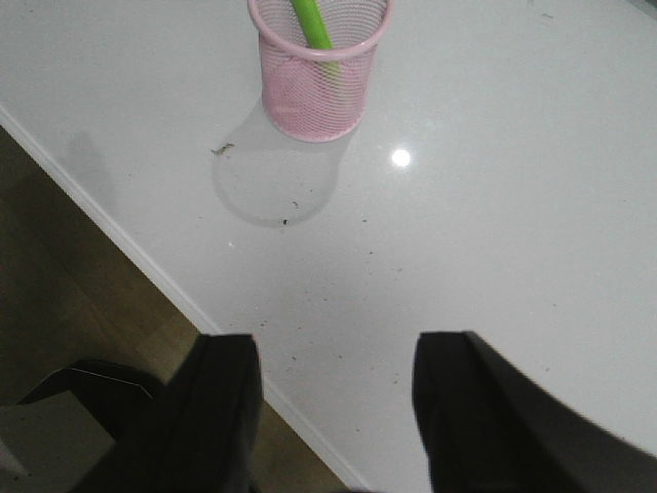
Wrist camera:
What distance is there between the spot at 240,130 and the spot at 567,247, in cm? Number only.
25.4
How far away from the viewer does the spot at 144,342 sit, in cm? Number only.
109.2
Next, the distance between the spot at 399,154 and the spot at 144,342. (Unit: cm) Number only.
88.4
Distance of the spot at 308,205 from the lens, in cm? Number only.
36.5
